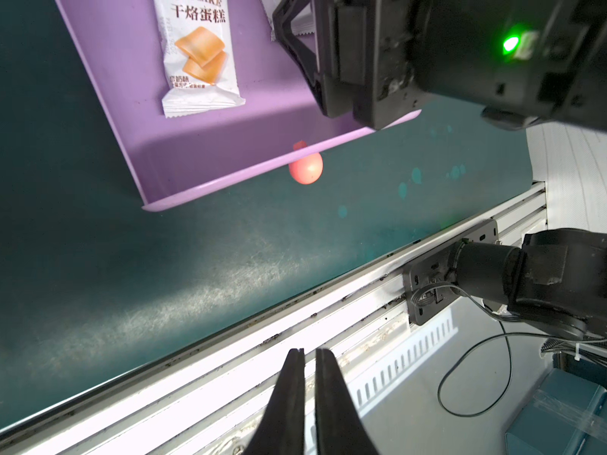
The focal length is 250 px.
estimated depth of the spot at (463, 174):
33.3 cm
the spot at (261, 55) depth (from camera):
19.2 cm
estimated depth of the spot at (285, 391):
7.4 cm
